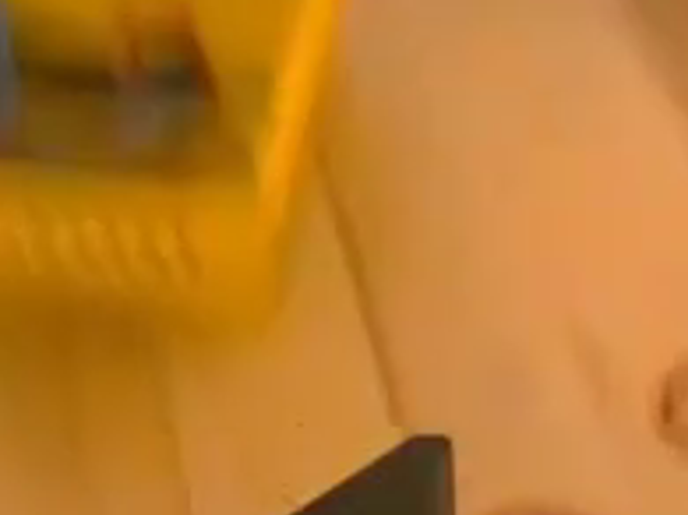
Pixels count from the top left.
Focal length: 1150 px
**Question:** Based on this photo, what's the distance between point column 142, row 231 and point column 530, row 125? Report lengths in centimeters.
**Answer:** 11.8

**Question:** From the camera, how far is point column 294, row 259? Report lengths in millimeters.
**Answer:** 280

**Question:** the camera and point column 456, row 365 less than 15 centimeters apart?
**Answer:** No.

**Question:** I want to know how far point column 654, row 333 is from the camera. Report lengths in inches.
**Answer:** 10.1

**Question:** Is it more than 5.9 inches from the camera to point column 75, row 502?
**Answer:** Yes.

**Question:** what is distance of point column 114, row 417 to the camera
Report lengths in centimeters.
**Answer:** 26.1

